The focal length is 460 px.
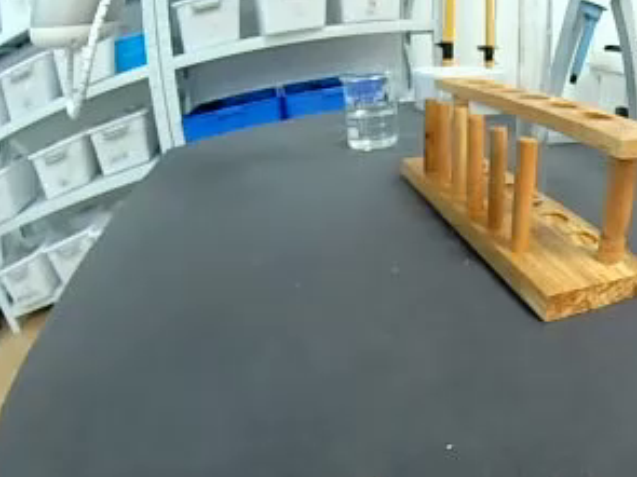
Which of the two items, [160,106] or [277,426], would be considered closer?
[277,426]

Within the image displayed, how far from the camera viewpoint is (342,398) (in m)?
0.169

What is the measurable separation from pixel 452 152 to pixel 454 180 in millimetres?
20

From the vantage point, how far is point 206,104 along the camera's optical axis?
2.285m

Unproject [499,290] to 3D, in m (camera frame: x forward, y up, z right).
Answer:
(0.214, -0.025, 0.090)

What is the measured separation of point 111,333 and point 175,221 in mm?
167

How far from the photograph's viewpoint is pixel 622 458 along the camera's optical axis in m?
0.110

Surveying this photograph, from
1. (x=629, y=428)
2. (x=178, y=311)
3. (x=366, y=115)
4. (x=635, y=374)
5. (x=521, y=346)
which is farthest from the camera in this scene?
(x=366, y=115)

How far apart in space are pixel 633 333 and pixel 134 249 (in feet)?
1.186

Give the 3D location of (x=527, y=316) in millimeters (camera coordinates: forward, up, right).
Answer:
(191, -35, 96)

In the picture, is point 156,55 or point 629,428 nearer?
point 629,428

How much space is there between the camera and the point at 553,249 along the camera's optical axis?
0.216 meters

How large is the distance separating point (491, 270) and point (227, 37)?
1.856 meters

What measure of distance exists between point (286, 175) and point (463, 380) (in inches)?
13.12

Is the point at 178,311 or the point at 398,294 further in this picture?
the point at 178,311

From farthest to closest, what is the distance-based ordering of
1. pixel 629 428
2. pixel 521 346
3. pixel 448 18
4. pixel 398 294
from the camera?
pixel 448 18 > pixel 398 294 > pixel 521 346 > pixel 629 428

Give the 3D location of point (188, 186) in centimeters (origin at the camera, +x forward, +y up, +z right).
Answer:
(50.8, 6.2, -15.1)

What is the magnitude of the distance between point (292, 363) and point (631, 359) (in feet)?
0.481

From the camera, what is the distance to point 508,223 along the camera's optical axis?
25.4 centimetres

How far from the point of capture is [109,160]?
1.933m

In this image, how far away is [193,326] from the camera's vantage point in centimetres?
23.9

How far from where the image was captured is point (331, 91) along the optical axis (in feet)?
5.987

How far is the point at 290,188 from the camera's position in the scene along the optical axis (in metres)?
0.420
